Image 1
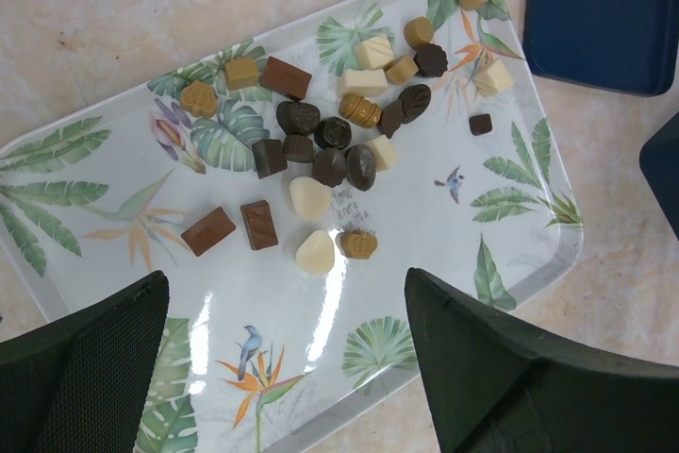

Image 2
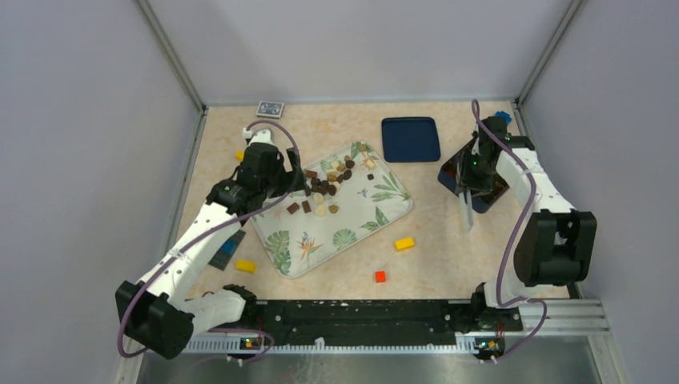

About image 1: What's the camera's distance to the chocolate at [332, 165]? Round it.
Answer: Approximately 31 centimeters
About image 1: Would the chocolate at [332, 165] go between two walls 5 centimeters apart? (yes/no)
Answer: Yes
